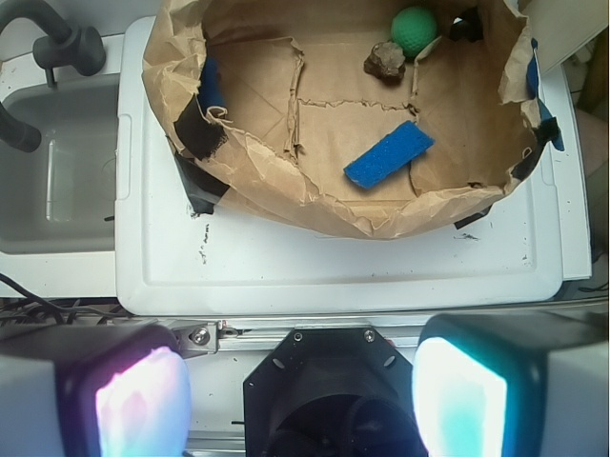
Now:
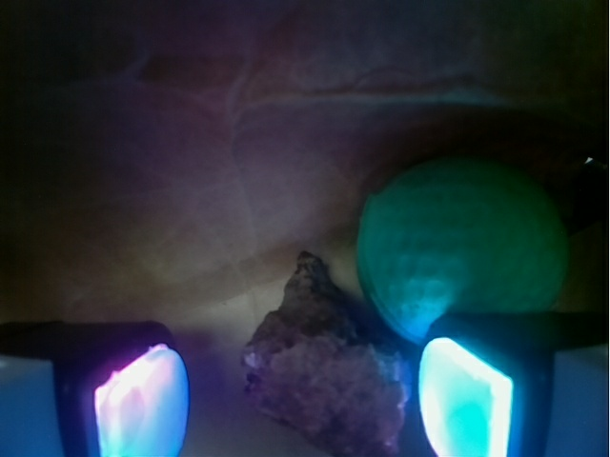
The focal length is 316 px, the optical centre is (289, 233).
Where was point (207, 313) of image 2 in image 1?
[342, 34]
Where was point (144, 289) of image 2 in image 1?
[331, 19]
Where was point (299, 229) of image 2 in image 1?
[375, 16]
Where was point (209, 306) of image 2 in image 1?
[343, 32]
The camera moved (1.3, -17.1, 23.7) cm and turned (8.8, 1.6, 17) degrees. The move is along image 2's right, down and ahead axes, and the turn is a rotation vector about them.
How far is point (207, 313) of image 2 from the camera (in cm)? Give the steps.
Same point in image 1: (342, 34)
Lens distortion: too large to triangulate
Estimated depth ≈ 8.3 cm
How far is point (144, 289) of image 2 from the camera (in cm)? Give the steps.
Same point in image 1: (331, 19)
Lens distortion: too large to triangulate
Estimated depth ≈ 7.7 cm
